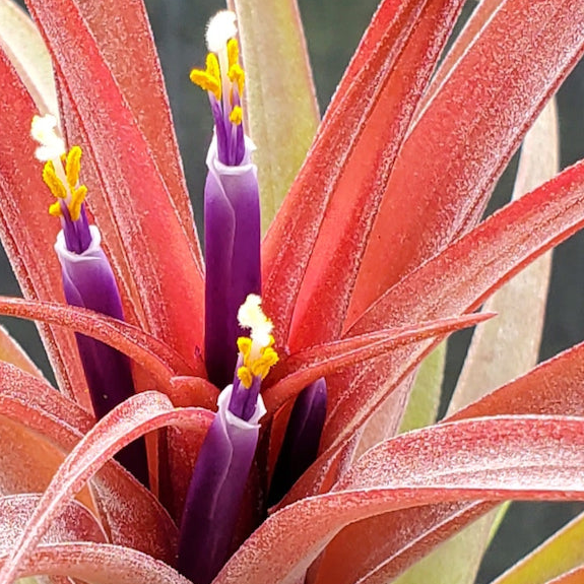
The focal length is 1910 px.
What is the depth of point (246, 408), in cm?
18.8
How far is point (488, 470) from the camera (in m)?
0.171
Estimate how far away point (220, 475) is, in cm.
19.1
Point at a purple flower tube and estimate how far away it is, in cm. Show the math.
Pixel: (229, 198)
Edges: (224, 11), (229, 378)
Size in the image = sqrt((229 - 224)^2 + (378 - 11)^2) = 367 px
True size ≈ 3.8 cm
Depth = focal length * true size / size in the image = 1910 * 3.8 / 367 = 19.8 cm
